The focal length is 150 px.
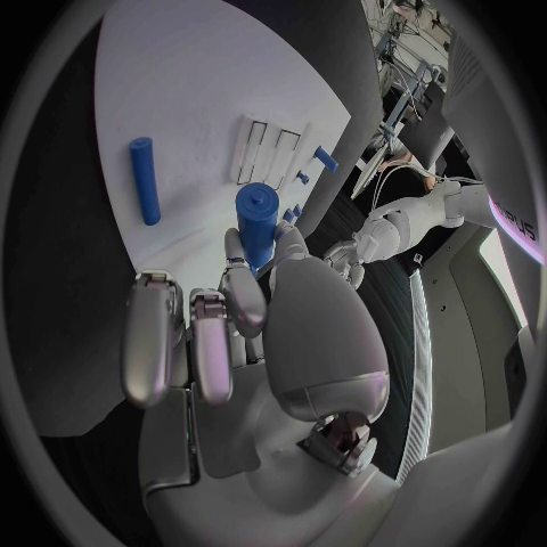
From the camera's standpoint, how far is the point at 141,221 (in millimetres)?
98

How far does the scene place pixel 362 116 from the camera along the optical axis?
28.2 cm

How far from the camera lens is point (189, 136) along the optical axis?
88mm

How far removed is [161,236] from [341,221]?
6.084ft

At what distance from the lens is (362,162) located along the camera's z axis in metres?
1.144

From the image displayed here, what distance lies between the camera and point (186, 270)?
0.616ft

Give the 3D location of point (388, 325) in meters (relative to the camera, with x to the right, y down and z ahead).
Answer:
(1.194, 0.422, 1.237)

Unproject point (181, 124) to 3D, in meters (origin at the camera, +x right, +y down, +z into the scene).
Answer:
(-0.061, -0.082, 0.077)

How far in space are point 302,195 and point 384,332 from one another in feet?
4.745

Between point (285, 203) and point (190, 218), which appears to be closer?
point (190, 218)

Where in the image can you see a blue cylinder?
[258, 223]

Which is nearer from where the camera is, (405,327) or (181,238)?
(181,238)

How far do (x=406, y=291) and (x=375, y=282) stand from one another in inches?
40.90

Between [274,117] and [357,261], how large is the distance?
1.161 ft

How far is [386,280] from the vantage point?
158.4 centimetres

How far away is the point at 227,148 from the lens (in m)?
0.122

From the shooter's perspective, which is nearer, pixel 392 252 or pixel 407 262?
pixel 392 252

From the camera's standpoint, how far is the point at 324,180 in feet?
1.329
